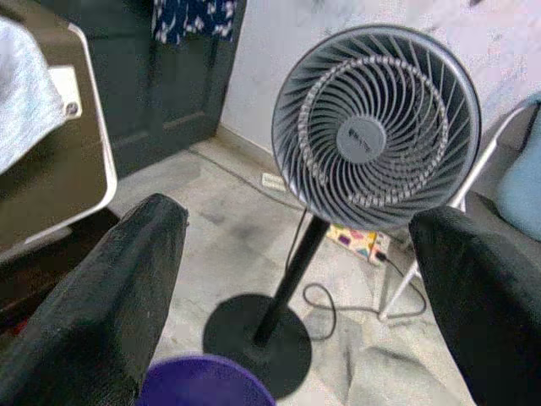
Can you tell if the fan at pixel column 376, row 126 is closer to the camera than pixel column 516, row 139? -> yep
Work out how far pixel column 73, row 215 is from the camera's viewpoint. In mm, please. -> Estimated at 406 mm.
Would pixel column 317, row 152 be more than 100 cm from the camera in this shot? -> nope
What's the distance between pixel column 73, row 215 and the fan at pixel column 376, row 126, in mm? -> Around 389 mm.
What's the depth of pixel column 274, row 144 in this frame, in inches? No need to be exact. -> Approximately 20 in.
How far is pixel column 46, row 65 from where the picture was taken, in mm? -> Roughly 321 mm from the viewpoint.
